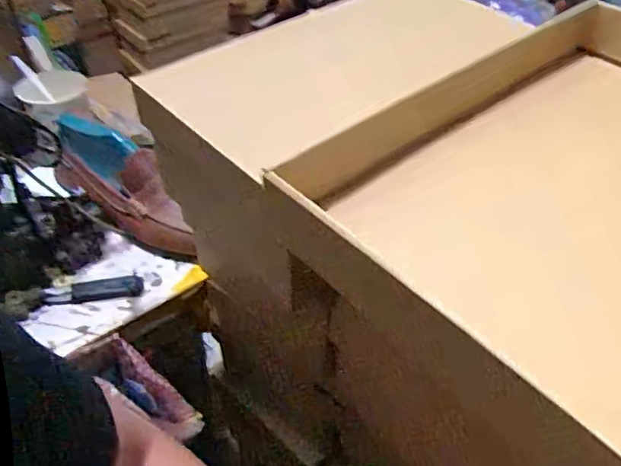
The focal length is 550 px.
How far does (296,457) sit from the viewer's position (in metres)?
0.746

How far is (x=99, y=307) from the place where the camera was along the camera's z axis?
1.968 feet

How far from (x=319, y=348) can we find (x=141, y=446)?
276 millimetres

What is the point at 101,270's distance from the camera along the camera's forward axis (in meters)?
0.636

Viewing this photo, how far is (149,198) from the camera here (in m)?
0.646

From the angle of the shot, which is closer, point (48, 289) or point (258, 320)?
point (48, 289)

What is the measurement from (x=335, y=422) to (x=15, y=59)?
2.205 ft

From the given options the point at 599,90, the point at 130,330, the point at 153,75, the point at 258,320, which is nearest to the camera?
the point at 599,90

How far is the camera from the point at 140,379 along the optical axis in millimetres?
612

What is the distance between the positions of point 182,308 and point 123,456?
204mm

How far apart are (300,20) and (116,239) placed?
336 millimetres

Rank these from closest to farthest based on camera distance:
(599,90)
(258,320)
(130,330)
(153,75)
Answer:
(599,90) → (153,75) → (130,330) → (258,320)

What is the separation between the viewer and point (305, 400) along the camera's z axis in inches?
28.47

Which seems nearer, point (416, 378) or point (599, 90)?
point (599, 90)

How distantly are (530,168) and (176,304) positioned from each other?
1.297 feet

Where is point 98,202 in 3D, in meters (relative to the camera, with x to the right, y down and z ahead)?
(-0.250, -0.036, 0.654)

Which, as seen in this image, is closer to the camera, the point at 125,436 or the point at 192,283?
the point at 125,436

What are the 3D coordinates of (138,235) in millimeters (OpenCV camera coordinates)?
(-206, 3, 664)

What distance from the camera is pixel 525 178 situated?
47.0cm

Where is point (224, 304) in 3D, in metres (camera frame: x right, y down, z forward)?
(-0.102, 0.085, 0.663)

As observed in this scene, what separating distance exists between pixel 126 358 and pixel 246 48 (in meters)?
0.346

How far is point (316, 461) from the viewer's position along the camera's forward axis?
0.739 m

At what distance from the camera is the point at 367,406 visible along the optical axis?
70.6 centimetres
